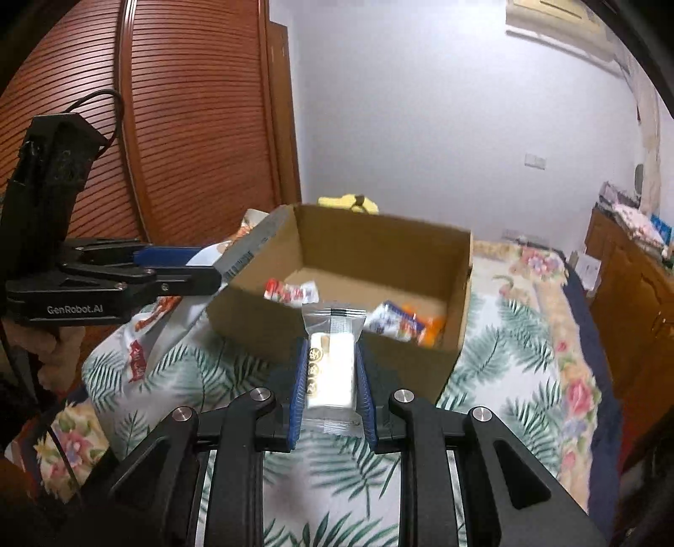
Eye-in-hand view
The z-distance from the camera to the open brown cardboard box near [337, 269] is 48cm.
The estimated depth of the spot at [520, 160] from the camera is 135cm.
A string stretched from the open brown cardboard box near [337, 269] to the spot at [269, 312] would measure 26cm.
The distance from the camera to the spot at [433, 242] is 36cm.
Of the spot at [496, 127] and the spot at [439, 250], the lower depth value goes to the spot at [439, 250].
